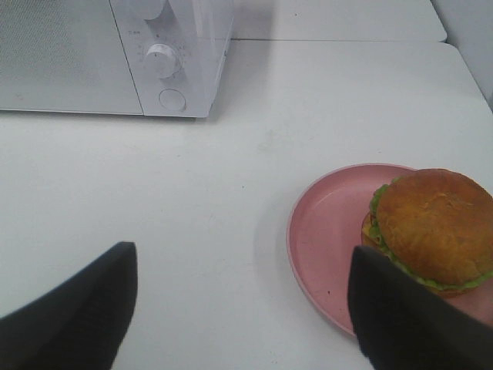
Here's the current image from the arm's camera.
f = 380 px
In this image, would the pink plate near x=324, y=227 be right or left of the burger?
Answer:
left
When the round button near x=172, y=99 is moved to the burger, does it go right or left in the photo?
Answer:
right
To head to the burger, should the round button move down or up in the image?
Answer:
down
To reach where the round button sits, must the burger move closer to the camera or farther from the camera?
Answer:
farther
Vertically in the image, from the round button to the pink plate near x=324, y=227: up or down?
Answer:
down
